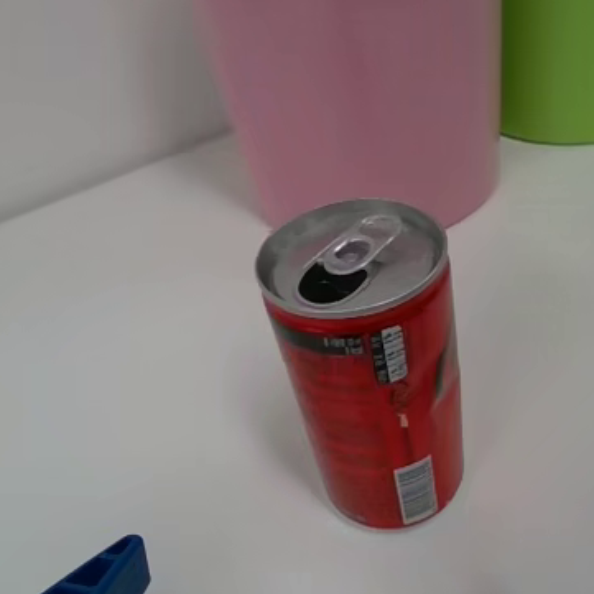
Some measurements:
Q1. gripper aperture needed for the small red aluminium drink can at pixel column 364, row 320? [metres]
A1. 0.047

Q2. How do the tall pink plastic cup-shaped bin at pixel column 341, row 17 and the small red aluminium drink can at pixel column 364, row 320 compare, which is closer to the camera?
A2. small red aluminium drink can

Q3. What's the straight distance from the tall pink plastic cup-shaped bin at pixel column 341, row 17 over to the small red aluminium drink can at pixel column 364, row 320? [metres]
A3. 0.177

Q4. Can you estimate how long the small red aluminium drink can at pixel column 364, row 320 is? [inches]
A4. 4.2

